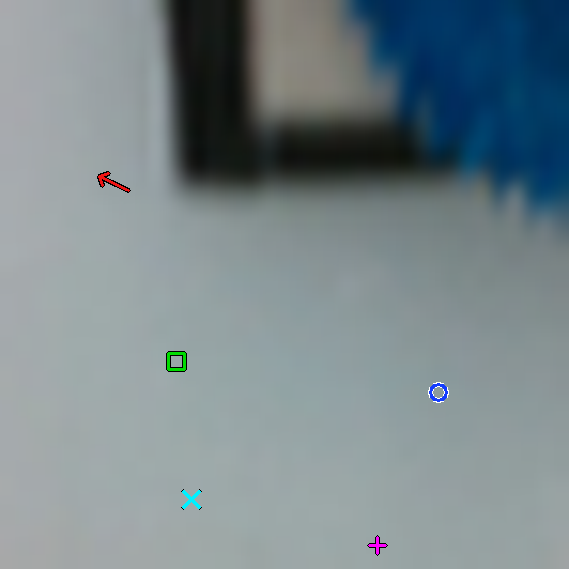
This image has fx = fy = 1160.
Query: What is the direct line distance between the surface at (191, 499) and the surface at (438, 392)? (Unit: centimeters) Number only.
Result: 8.0
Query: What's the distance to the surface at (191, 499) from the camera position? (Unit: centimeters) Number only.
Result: 33.8
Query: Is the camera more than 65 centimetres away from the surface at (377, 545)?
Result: No.
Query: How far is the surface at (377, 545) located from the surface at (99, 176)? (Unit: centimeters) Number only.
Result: 13.3
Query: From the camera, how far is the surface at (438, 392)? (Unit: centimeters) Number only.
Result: 32.2
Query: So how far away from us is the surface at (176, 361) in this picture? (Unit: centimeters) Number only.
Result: 33.1
